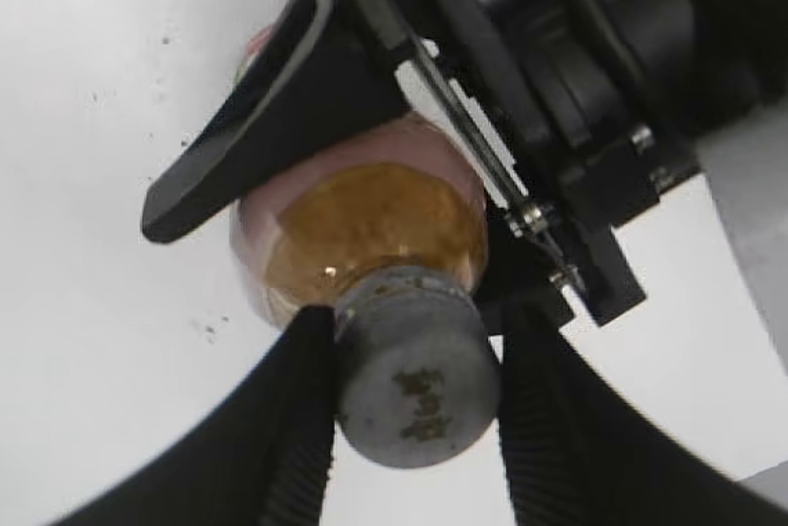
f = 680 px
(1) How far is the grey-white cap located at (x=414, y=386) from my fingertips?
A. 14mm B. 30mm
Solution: A.
